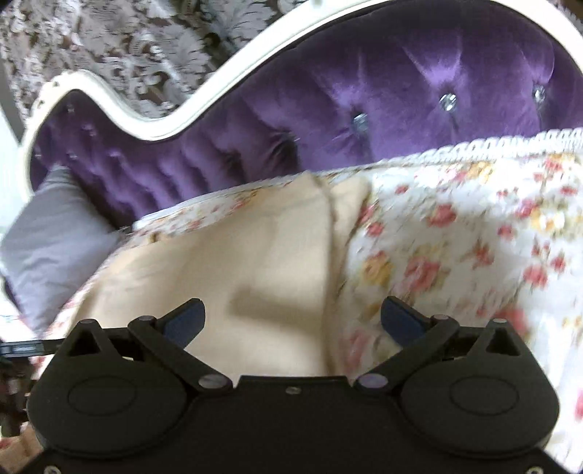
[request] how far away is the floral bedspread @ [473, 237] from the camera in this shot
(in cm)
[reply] 14.5cm
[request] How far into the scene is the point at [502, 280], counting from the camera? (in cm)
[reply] 11.4cm
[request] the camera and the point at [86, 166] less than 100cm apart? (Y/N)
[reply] Y
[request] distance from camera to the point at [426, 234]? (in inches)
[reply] 6.6in
